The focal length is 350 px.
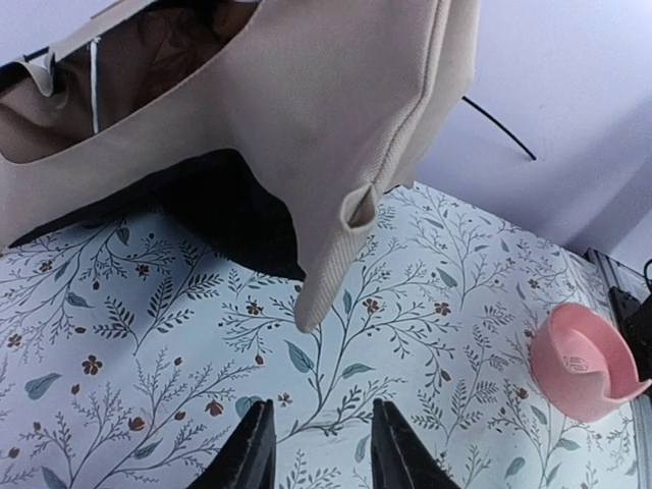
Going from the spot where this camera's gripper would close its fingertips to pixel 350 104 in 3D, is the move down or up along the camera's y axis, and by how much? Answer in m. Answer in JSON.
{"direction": "up", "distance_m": 0.096}

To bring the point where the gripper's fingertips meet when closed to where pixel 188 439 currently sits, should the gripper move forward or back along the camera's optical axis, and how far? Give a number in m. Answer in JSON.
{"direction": "forward", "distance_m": 0.094}

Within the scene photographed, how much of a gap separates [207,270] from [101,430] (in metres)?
0.173

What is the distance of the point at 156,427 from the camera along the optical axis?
0.188 metres

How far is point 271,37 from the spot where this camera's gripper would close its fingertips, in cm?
13.3

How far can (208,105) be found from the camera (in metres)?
0.152

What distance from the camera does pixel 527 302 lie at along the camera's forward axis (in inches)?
13.96

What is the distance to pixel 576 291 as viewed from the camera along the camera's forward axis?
1.275 feet

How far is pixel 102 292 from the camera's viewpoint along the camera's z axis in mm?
262

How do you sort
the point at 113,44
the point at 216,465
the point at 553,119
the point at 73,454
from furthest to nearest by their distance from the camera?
1. the point at 553,119
2. the point at 113,44
3. the point at 73,454
4. the point at 216,465

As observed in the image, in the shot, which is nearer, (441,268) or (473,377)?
(473,377)

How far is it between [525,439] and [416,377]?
111 millimetres

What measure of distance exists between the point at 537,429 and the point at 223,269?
1.044ft

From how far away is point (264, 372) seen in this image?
0.791ft

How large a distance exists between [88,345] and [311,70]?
251 millimetres

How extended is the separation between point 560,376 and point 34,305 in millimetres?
466

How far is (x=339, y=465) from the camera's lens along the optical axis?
0.193 m

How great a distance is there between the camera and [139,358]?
0.225 metres

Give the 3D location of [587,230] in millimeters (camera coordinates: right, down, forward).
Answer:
(473, -17, 498)

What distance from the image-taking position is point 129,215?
351mm

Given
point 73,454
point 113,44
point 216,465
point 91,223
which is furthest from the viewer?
point 91,223

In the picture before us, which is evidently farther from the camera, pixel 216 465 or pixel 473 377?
pixel 473 377

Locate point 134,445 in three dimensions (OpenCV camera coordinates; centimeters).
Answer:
(-12.0, 13.1, 17.3)

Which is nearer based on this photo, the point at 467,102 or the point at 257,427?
the point at 257,427

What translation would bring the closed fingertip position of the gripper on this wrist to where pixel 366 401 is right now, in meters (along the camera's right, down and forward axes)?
(0.032, 0.067, 0.141)

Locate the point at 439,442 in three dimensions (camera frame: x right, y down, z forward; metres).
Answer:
(0.085, 0.147, 0.214)

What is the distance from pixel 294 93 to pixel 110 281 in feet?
0.833
